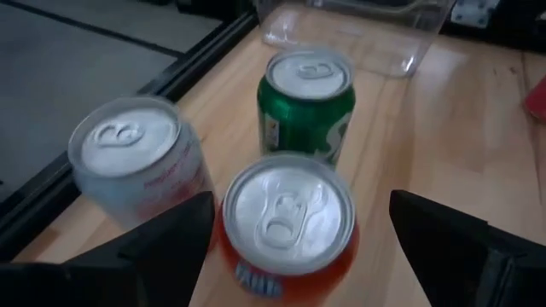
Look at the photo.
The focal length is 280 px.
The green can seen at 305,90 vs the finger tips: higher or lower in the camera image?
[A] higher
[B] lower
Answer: [A] higher
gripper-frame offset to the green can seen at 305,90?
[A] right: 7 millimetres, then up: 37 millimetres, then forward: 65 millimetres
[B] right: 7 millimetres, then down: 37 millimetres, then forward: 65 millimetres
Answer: [A] right: 7 millimetres, then up: 37 millimetres, then forward: 65 millimetres
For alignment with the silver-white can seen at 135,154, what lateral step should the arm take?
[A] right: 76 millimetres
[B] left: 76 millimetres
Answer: [B] left: 76 millimetres
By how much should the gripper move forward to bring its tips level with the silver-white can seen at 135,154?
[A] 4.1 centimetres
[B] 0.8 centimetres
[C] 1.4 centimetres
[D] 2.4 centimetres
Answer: [D] 2.4 centimetres
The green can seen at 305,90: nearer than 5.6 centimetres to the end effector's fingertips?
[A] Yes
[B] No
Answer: [B] No
